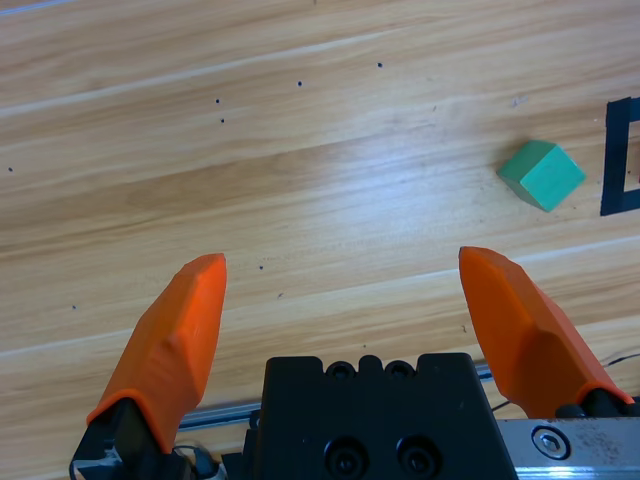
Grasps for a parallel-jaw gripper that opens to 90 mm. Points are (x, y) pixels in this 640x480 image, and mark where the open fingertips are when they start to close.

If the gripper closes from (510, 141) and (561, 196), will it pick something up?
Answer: Yes

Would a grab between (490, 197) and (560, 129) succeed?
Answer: Yes

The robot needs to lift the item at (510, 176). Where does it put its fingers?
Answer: [[489, 194], [566, 136]]

